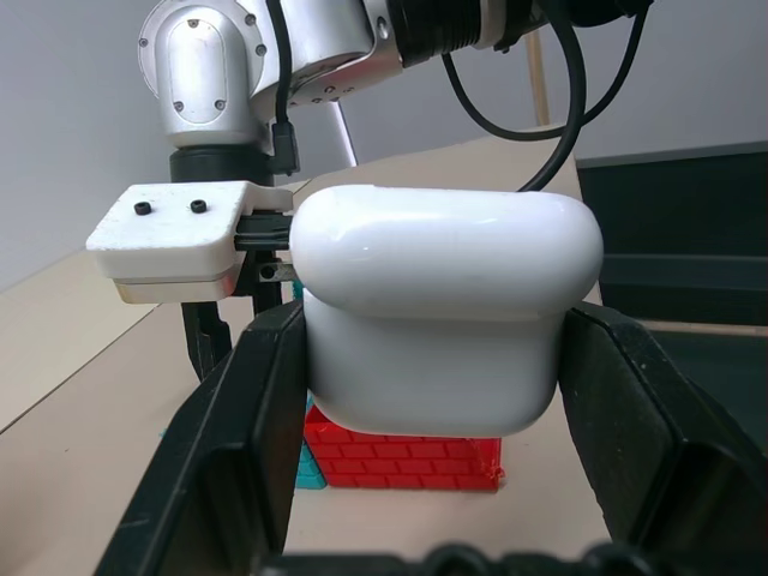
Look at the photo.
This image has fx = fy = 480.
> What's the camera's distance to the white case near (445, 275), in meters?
0.072
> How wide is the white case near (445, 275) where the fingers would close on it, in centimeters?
4.7
